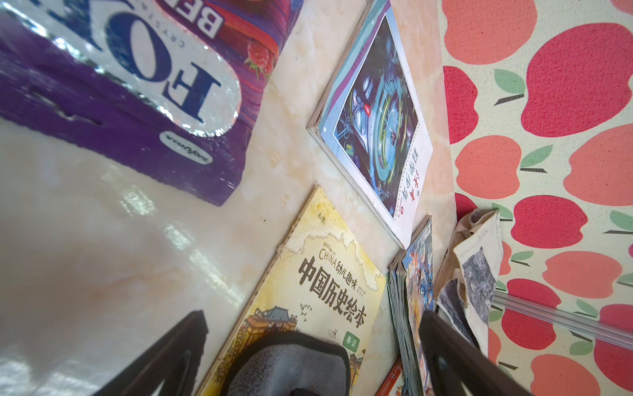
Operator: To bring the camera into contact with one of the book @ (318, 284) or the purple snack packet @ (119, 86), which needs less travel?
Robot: the purple snack packet
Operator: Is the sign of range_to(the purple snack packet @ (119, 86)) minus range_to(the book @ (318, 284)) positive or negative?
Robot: negative
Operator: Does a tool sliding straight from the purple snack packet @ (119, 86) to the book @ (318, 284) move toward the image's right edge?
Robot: yes
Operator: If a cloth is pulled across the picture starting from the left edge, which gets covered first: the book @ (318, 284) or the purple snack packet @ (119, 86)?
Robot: the purple snack packet
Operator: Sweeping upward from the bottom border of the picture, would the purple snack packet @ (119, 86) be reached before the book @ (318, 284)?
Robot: no
